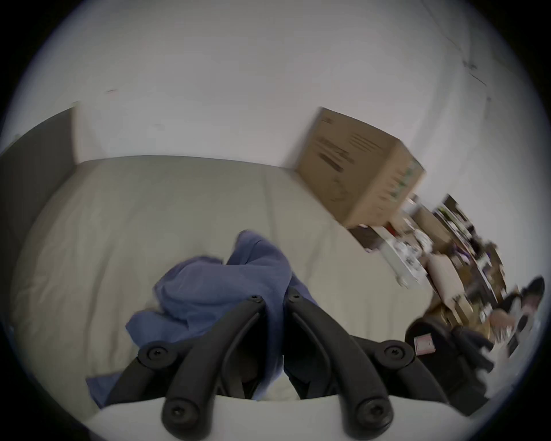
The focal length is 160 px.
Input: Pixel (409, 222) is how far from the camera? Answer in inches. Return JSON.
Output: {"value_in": 48.8}
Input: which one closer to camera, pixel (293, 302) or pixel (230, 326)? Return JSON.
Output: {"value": "pixel (230, 326)"}
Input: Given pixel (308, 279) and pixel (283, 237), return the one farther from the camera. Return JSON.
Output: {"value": "pixel (283, 237)"}
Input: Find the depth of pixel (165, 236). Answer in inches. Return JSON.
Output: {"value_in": 15.6}
